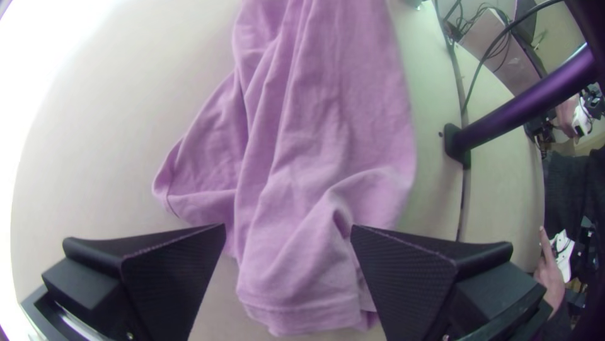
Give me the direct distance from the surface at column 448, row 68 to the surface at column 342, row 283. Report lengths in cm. 34.9 centimeters
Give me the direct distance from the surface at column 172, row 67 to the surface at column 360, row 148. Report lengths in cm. 22.9 centimeters
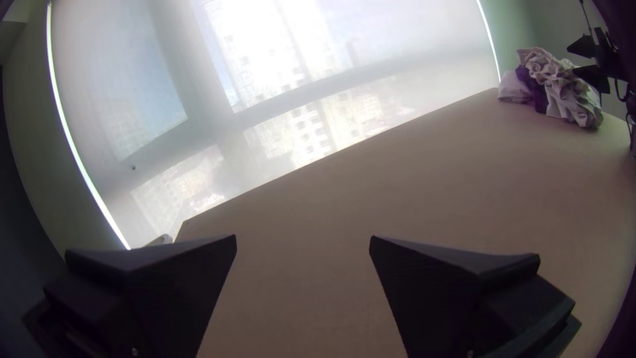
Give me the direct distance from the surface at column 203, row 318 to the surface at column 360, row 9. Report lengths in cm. 82.9 centimeters
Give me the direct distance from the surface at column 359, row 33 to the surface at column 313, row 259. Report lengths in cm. 68.7 centimeters
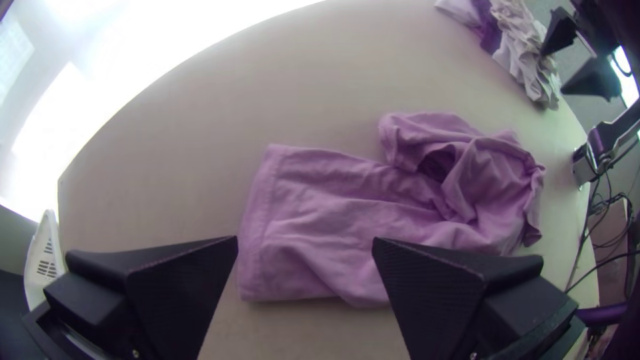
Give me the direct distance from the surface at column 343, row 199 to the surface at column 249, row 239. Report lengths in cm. 9.6 centimeters
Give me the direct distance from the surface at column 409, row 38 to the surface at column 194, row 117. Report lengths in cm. 39.8 centimeters
